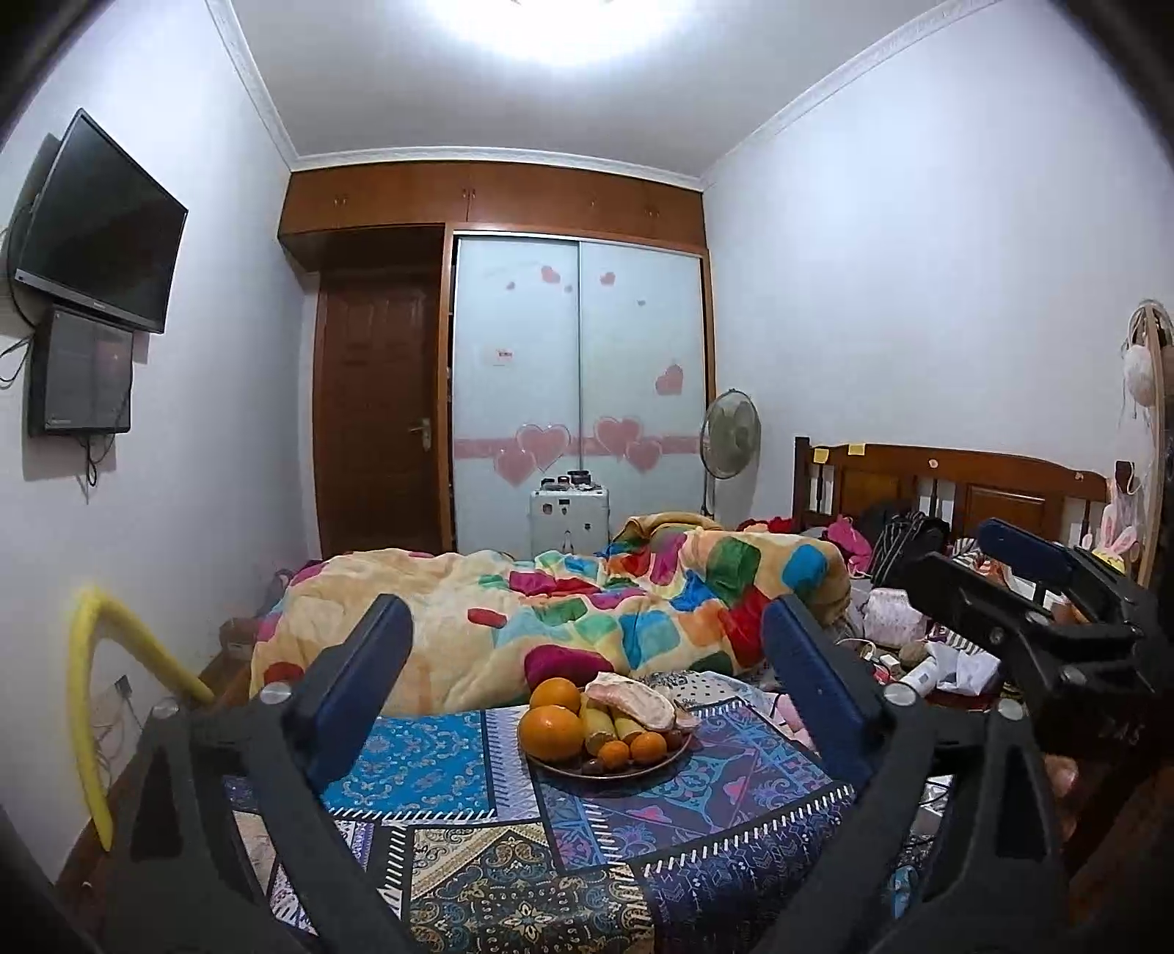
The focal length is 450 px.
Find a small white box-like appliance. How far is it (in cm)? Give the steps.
Position in the image: (569, 508)
Endpoints: (529, 514), (609, 511)
Span in pixels = √((609 - 529)² + (514 - 511)²) = 80 px
True span ≈ 36.6 cm
Depth = focal length × true span / span in pixels = 450 × 36.6 / 80 = 205.9 cm
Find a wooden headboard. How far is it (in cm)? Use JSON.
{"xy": [963, 488], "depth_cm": 105.6}
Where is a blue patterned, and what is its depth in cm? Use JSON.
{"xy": [425, 763], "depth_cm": 39.6}
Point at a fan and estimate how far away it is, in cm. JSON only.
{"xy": [731, 432], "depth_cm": 204.8}
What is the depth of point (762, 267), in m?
2.015
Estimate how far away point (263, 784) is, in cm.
4.6
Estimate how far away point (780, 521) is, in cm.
165.4
